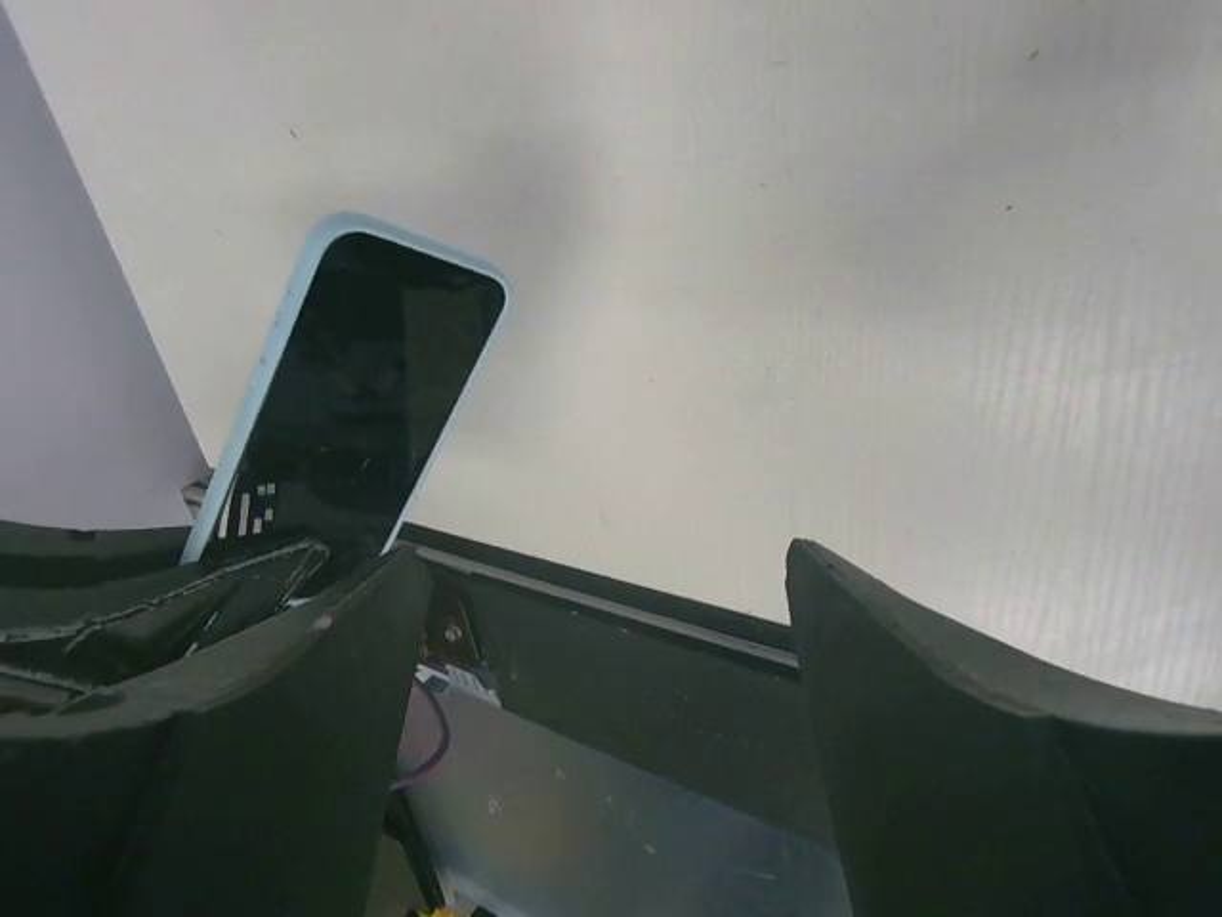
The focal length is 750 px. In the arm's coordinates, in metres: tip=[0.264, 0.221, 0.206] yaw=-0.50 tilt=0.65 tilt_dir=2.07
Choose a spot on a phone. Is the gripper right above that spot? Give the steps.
Phone: pixel (388, 316)
Going straight down, the gripper lands at: (882, 293)
Error right in the picture: about -0.134 m
Error up in the picture: about 0.003 m
Picture right, in the arm's axes = (cos(yaw), sin(yaw)) = (cos(-0.50), sin(-0.50)) = (0.878, -0.479)
Picture up, in the arm's axes = (-sin(yaw), cos(yaw)) = (0.479, 0.878)
Move = error right * picture right + error up * picture up = -0.134 * (0.878, -0.479) + 0.003 * (0.479, 0.878) = (-0.116, 0.067) m
New position = tip + move = (0.264, 0.221) + (-0.116, 0.067) = (0.148, 0.288) m
Distance to move = sqrt((-0.116)^2 + 0.067^2) = 0.134 m
Lined up (within 0.02 m)? 0.134 >= 0.02, so no
